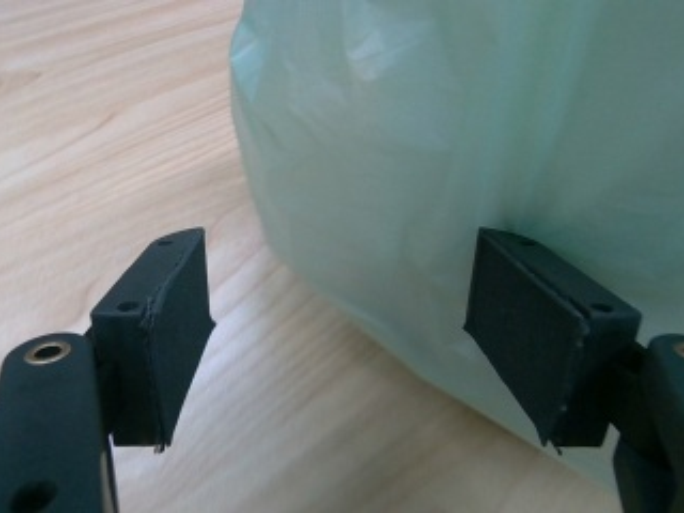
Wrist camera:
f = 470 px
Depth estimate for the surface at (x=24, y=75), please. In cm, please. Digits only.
24.8
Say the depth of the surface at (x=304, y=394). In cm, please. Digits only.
14.9
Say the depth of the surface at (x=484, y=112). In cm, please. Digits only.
10.3
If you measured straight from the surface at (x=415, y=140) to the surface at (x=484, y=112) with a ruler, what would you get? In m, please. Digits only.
0.017
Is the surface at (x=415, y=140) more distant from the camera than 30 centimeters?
No
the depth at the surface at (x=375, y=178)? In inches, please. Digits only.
4.8
